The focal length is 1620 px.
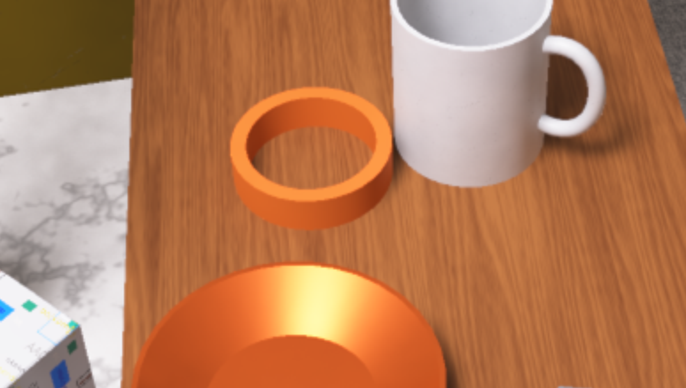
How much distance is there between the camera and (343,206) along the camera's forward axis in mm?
916

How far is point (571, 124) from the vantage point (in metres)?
0.927

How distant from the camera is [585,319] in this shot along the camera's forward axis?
87.1 cm

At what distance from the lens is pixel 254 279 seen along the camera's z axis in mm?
874

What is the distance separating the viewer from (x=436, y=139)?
92.2 centimetres

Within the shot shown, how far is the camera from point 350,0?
106.4cm

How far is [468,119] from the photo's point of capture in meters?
0.903
